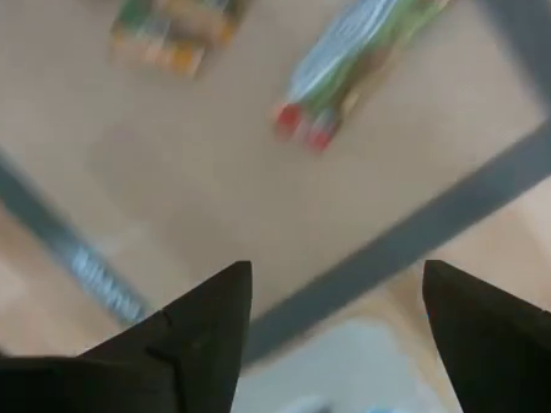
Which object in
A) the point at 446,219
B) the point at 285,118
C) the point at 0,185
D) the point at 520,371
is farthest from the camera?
the point at 0,185

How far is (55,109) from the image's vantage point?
8.83 inches

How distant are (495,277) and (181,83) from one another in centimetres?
20.4

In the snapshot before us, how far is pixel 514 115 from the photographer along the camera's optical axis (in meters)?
0.193

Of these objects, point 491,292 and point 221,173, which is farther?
point 221,173

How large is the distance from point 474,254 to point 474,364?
157mm

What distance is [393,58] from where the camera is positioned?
0.193 m

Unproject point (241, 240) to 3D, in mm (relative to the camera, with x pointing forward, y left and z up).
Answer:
(233, 19, -20)

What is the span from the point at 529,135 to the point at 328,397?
7.77 inches

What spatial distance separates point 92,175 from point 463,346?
0.214 meters

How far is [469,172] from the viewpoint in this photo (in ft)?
0.671

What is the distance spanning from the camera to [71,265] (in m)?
0.253

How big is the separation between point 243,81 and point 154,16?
0.163 ft

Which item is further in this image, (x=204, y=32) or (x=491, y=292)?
(x=204, y=32)

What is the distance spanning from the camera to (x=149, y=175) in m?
0.228

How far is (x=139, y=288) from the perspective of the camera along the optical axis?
251mm

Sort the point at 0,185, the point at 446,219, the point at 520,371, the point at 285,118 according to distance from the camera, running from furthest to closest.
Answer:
the point at 0,185
the point at 446,219
the point at 285,118
the point at 520,371

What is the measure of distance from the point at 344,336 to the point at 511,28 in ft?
0.619

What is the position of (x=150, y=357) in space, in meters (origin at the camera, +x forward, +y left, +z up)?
(0.059, 0.018, -0.022)

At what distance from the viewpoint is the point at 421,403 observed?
25.0cm

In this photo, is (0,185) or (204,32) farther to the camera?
(0,185)

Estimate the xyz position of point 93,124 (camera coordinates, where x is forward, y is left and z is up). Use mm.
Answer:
(224, 99, 45)

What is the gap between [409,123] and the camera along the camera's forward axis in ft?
0.660
